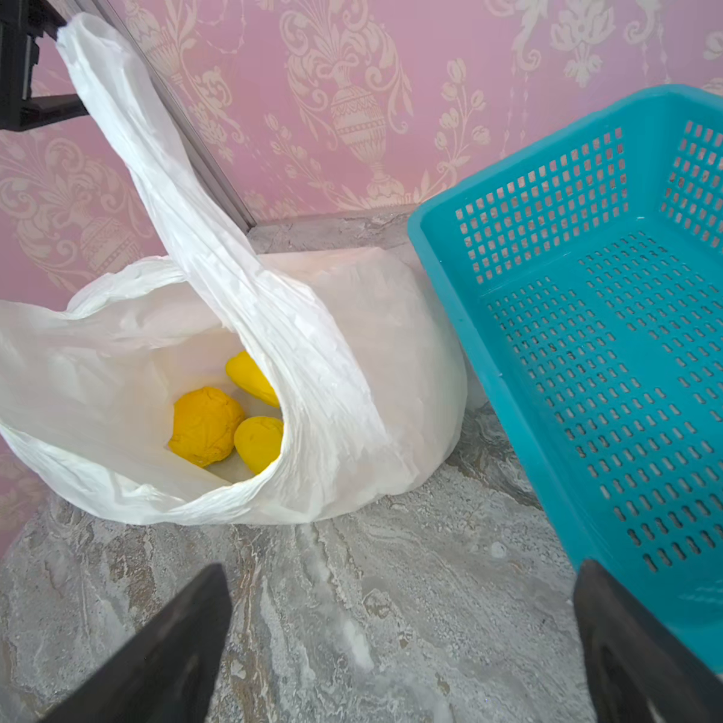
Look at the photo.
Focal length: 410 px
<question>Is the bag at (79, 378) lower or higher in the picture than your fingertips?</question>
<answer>higher</answer>
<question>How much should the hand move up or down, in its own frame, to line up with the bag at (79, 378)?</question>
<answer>0.059 m down</answer>
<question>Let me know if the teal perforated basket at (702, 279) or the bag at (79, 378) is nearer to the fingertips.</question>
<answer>the bag</answer>
